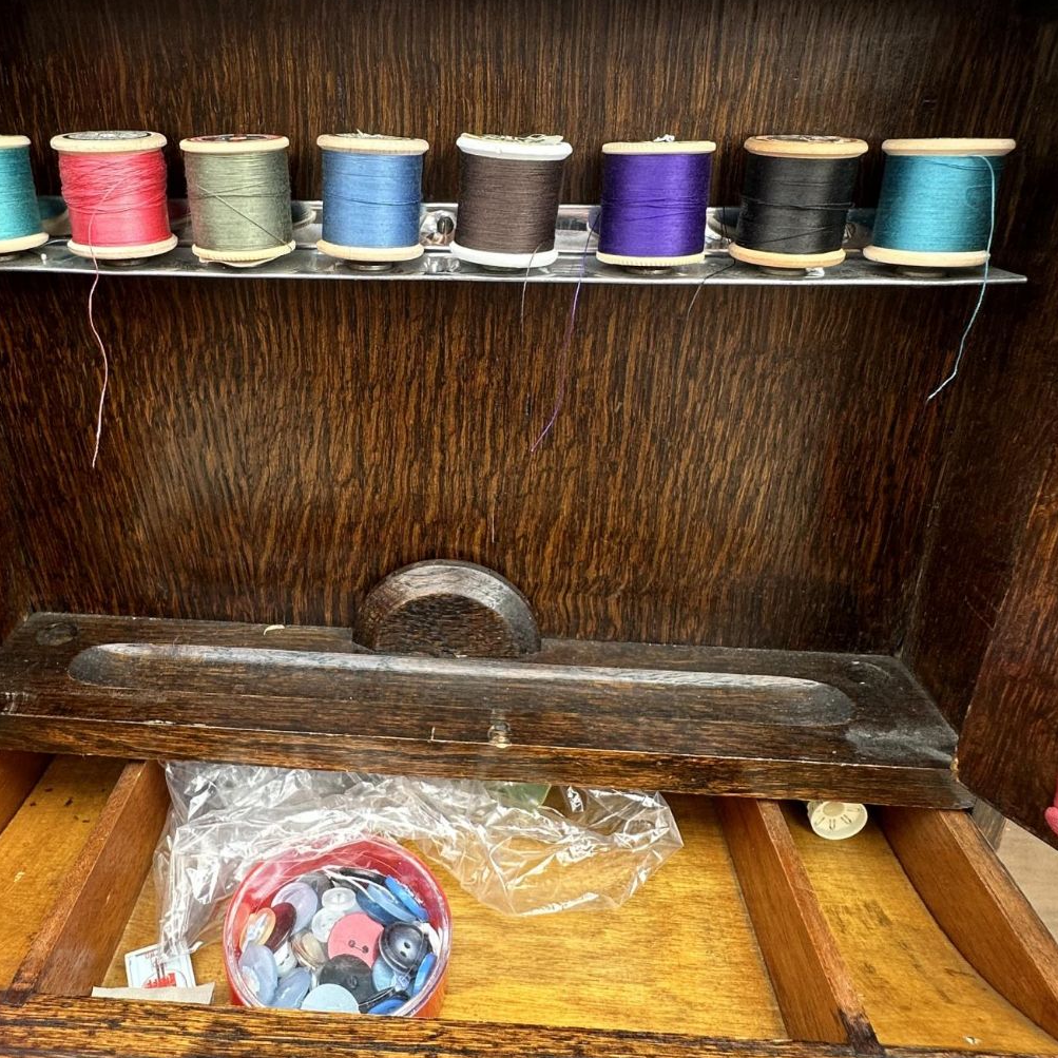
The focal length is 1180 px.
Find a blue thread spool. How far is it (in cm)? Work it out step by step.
Pixel: (938, 202)
Endpoints: (898, 264), (978, 138)
Span in pixels = sqrt((978 - 898)^2 + (264 - 138)^2) = 149 px
True span ≈ 3.7 cm
Depth = focal length * true span / span in pixels = 1180 * 3.7 / 149 = 29.3 cm
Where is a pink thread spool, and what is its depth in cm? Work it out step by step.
Pixel: (115, 193)
Endpoints: (95, 132), (136, 256)
Span in pixels = sqrt((136 - 95)^2 + (256 - 132)^2) = 131 px
True span ≈ 3.4 cm
Depth = focal length * true span / span in pixels = 1180 * 3.4 / 131 = 30.6 cm
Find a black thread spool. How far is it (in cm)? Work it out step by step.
Pixel: (796, 202)
Endpoints: (768, 268), (824, 138)
Span in pixels = sqrt((824 - 768)^2 + (268 - 138)^2) = 142 px
True span ≈ 3.5 cm
Depth = focal length * true span / span in pixels = 1180 * 3.5 / 142 = 29.1 cm
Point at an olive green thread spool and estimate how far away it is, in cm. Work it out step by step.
Pixel: (239, 197)
Endpoints: (227, 132), (249, 264)
Span in pixels = sqrt((249 - 227)^2 + (264 - 132)^2) = 134 px
True span ≈ 3.4 cm
Depth = focal length * true span / span in pixels = 1180 * 3.4 / 134 = 29.9 cm
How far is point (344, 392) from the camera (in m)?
0.354
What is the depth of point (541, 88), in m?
0.318
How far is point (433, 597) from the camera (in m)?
0.362
